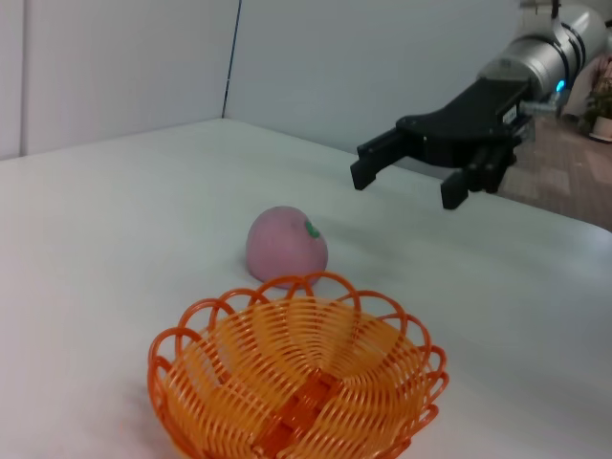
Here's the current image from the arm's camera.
depth to point [38, 379] = 28.4 cm
depth to the basket @ [297, 383] = 30.8 cm
depth to point [102, 316] = 34.2 cm
depth to point [28, 67] = 53.8 cm
depth to point [476, 305] = 45.6 cm
depth to point [259, 193] = 60.0 cm
estimated depth of point [219, 106] = 87.2 cm
point [329, 125] camera distance = 85.9 cm
